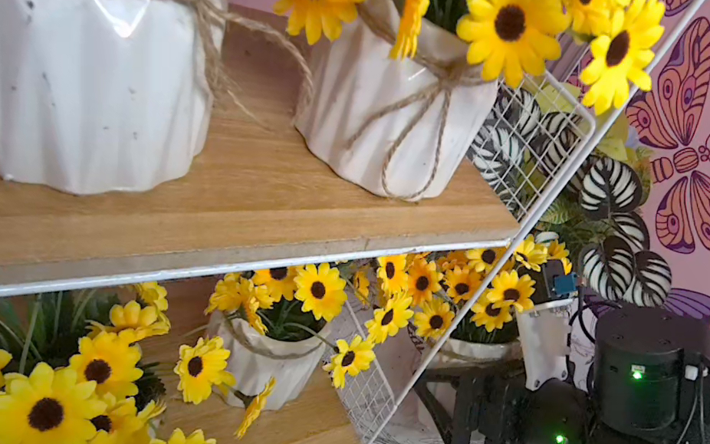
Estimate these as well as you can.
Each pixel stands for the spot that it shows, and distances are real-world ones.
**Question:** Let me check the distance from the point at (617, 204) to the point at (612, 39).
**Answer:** 0.310 metres

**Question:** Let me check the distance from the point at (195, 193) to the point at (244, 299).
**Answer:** 0.124 metres

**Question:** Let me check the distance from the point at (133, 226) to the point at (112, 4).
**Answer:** 0.066 metres

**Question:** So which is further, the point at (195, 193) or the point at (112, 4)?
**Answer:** the point at (195, 193)

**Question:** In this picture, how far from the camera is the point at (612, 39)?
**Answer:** 0.169 metres

